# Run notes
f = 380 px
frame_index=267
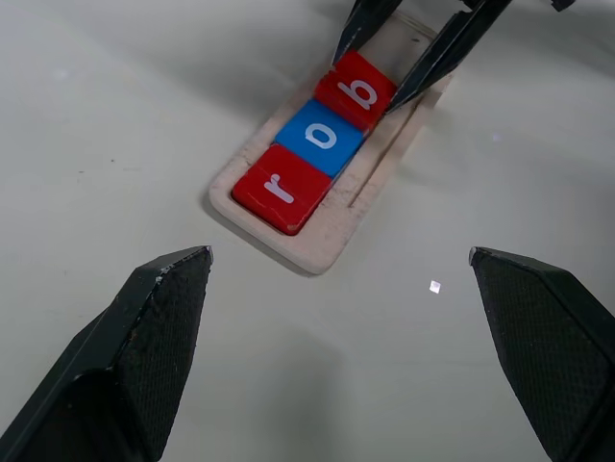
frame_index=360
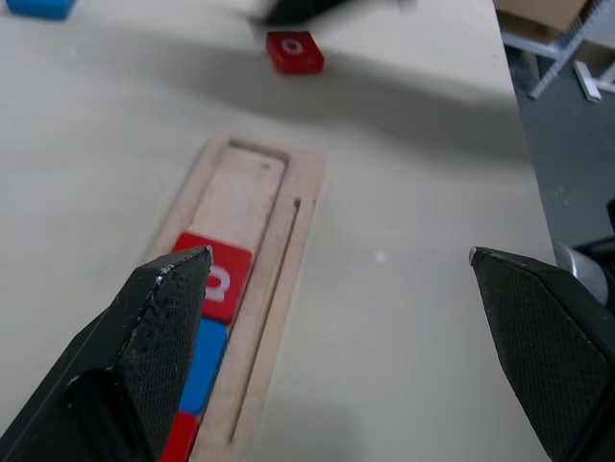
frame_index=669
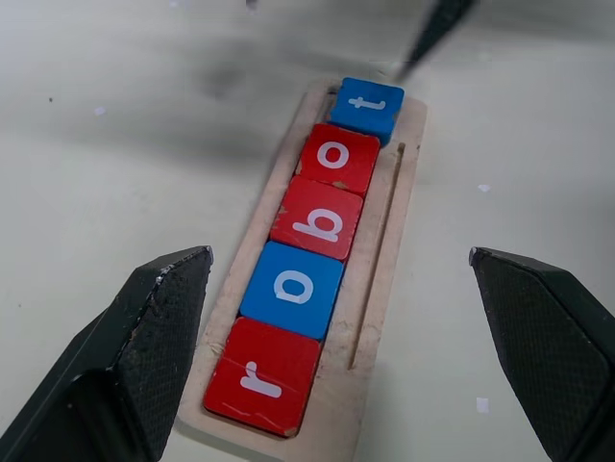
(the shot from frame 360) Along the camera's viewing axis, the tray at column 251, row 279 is 16 cm out.
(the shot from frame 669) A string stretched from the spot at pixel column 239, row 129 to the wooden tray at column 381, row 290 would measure 10 cm.
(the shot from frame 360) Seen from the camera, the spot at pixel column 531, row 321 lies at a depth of 8 cm.
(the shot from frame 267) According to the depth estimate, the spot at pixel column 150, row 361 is 7 cm from the camera.
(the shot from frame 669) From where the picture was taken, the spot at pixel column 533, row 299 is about 8 cm away.
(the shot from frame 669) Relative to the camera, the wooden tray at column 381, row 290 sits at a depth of 15 cm.
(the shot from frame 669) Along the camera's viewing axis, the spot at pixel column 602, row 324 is 6 cm out.
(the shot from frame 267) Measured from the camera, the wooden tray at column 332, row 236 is 16 cm away.
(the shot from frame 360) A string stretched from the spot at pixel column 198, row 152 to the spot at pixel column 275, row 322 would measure 9 cm.
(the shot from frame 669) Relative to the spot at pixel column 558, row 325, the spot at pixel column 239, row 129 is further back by 11 cm.
